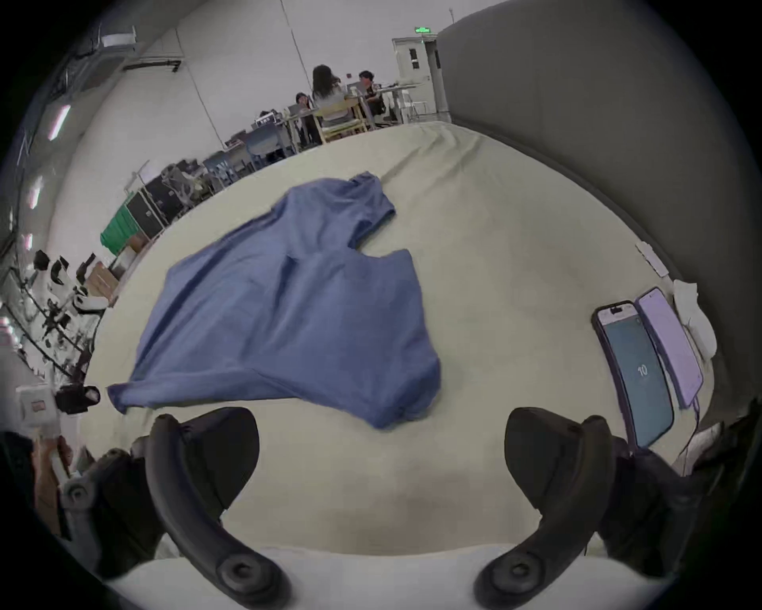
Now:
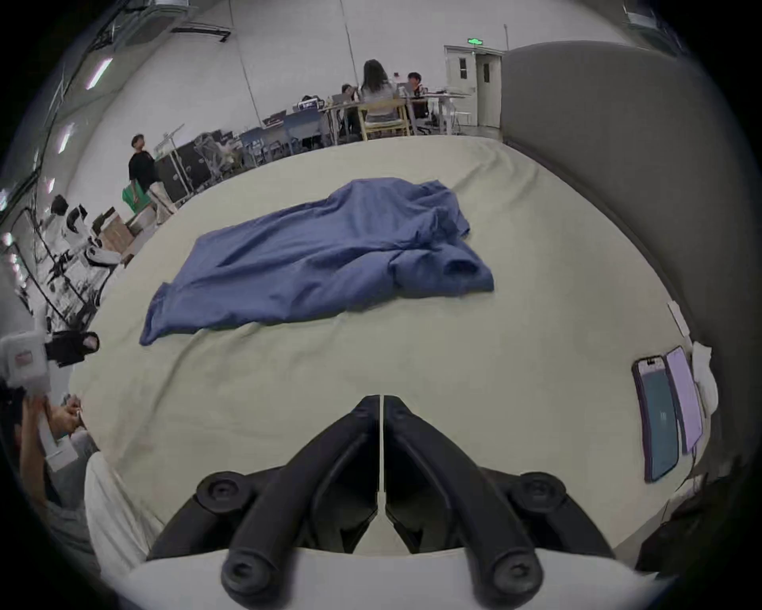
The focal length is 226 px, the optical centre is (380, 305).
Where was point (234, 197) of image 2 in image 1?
[202, 223]
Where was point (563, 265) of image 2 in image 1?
[494, 222]
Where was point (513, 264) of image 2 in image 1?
[438, 231]
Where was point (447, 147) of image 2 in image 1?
[391, 137]
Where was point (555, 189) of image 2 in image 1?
[496, 155]
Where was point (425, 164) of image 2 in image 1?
[367, 158]
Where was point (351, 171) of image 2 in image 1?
[298, 178]
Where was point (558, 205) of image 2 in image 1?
[496, 169]
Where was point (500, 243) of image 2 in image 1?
[426, 215]
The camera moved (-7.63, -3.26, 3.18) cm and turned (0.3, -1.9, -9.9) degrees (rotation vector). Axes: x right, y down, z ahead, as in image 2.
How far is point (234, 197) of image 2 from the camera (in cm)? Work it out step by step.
Same point in image 1: (202, 223)
Lens distortion: too large to triangulate
Depth by eye ~ 72.9 cm
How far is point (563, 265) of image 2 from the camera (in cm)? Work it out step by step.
Same point in image 1: (494, 222)
Lens distortion: too large to triangulate
Depth by eye ~ 27.2 cm
